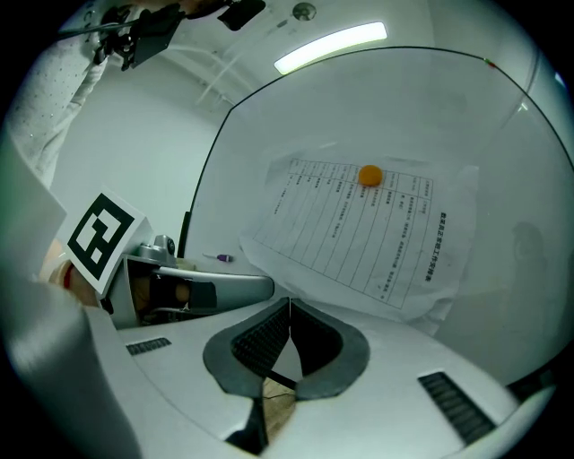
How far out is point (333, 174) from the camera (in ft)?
0.62

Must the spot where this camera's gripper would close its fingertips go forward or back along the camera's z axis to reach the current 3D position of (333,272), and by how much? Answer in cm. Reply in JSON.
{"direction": "forward", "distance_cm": 5.1}

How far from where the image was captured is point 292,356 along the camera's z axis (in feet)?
0.52

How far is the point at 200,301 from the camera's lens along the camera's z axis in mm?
86

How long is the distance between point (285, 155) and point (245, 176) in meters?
0.11

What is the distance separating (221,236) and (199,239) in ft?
0.41

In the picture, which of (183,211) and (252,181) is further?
(183,211)

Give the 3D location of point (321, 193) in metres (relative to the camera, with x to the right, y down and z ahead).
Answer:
(0.048, -0.053, 0.191)

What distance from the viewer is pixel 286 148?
254 mm

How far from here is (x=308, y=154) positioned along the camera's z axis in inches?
8.69

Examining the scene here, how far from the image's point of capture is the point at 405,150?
140mm

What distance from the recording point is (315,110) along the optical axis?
244mm

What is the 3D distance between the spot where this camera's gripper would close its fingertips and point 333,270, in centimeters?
8.1

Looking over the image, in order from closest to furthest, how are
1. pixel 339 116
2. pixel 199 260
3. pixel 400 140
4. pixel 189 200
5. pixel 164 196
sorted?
1. pixel 400 140
2. pixel 339 116
3. pixel 199 260
4. pixel 164 196
5. pixel 189 200

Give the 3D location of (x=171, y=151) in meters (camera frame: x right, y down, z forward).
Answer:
(-1.449, -0.965, 1.235)

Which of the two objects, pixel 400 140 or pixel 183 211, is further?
pixel 183 211

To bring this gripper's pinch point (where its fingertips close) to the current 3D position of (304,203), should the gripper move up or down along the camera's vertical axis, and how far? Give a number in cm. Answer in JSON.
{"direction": "up", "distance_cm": 9.2}

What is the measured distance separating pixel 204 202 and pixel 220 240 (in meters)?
0.18

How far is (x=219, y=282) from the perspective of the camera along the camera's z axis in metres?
0.10

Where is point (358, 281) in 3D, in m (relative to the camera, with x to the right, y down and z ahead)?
(0.080, 0.060, 0.141)

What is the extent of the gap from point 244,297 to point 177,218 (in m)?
1.81

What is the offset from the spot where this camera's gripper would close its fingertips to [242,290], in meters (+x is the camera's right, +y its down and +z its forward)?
(-0.033, 0.001, 0.004)

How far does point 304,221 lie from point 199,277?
0.15 metres

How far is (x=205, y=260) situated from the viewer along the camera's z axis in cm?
31.5

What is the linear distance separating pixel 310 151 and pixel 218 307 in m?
0.26

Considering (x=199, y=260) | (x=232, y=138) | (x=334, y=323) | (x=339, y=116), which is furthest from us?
(x=232, y=138)

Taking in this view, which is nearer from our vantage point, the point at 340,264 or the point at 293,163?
the point at 340,264
